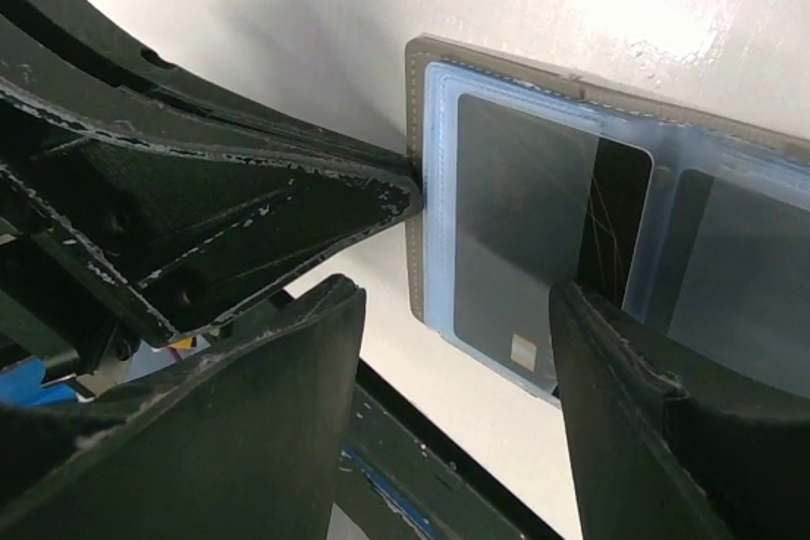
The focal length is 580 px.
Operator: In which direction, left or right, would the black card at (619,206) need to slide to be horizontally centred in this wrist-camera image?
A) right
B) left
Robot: B
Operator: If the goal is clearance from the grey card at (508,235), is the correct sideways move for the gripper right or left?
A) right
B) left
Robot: B
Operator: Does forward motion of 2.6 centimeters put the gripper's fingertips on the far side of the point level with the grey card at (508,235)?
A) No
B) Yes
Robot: B
